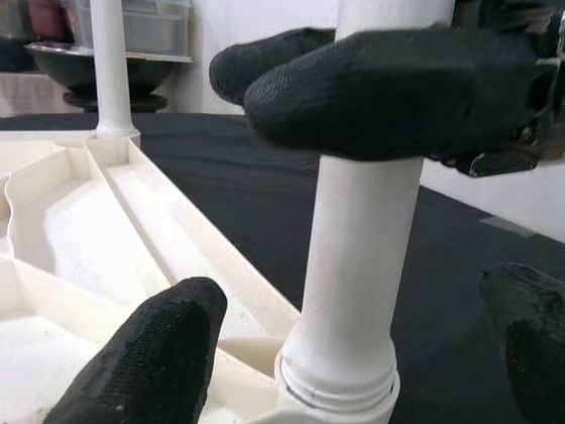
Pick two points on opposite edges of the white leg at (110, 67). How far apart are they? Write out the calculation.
Actual span: about 3.7 cm
Edges: (96, 68), (126, 67)
Apparent span = sqrt((126 - 96)^2 + (68 - 67)^2) = 30 px
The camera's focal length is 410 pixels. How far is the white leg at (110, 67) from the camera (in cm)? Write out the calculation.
Depth = focal length * actual span / apparent span = 410 * 3.7 / 30 = 50.6 cm
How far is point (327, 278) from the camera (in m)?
0.16
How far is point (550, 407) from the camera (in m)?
0.07
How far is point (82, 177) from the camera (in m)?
0.45
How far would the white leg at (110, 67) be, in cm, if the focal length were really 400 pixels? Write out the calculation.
Depth = focal length * actual span / apparent span = 400 * 3.7 / 30 = 49.3 cm
